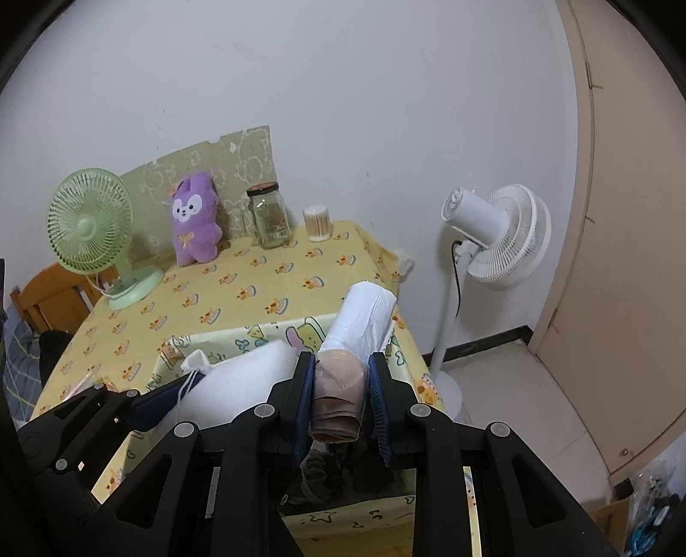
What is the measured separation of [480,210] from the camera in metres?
0.524

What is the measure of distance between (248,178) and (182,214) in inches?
7.44

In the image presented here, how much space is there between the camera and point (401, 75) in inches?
18.96

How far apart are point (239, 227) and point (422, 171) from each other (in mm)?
516

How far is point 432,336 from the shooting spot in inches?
39.15

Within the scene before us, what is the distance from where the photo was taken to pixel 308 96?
49.7 cm

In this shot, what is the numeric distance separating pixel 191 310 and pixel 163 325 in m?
0.059

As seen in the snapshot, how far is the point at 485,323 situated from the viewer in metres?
1.033

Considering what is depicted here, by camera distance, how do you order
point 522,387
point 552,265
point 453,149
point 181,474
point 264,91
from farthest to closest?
1. point 522,387
2. point 552,265
3. point 453,149
4. point 264,91
5. point 181,474

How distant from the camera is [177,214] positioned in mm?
524

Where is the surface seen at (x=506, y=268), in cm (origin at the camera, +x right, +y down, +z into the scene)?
(37.0, -5.8, 50.8)

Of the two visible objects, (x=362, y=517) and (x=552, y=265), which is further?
(x=552, y=265)

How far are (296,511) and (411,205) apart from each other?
0.720 meters

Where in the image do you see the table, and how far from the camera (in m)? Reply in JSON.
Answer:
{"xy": [257, 291], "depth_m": 0.437}

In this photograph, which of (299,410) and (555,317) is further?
(555,317)

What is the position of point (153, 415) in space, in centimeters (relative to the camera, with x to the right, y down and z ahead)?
(-9.9, 6.4, 10.2)

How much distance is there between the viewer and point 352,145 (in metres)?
0.581

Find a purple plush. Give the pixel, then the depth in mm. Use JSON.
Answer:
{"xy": [195, 219], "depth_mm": 527}

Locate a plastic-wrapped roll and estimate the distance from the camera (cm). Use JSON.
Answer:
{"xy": [359, 317], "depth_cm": 13.2}

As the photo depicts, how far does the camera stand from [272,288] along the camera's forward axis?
44.0cm
